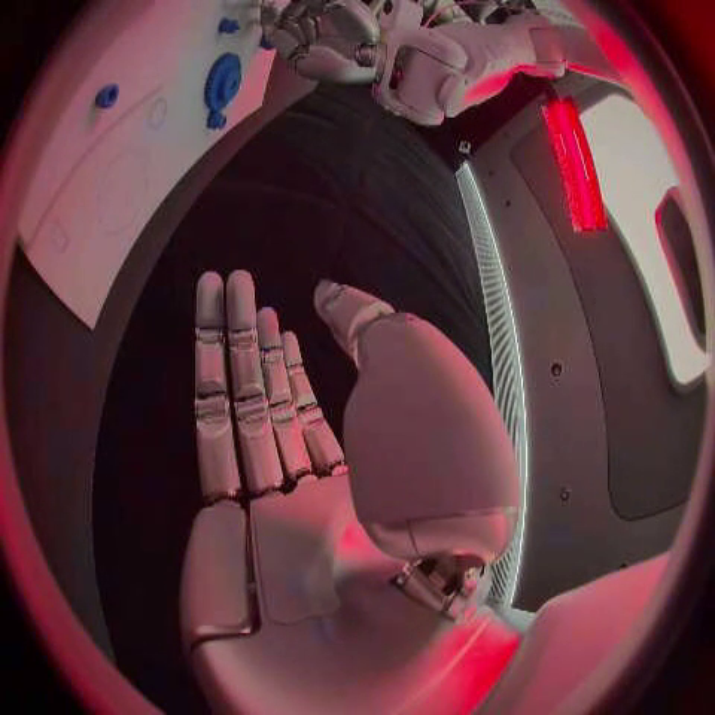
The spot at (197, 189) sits 210 mm from the camera.
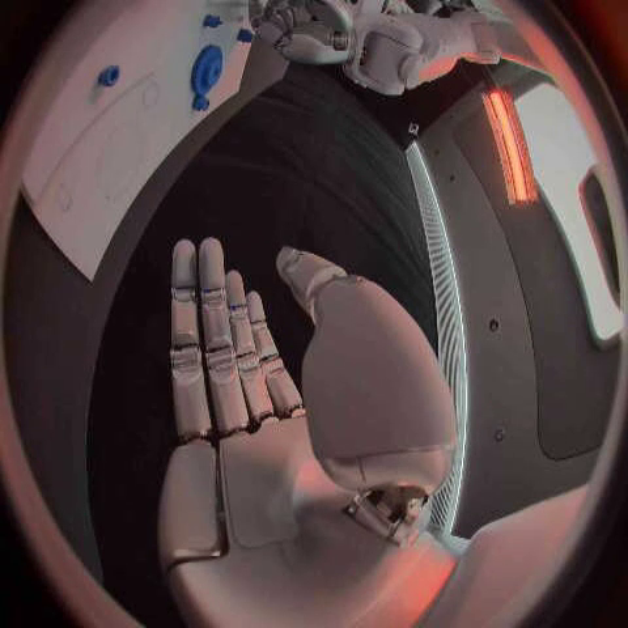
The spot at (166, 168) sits 178 mm from the camera.
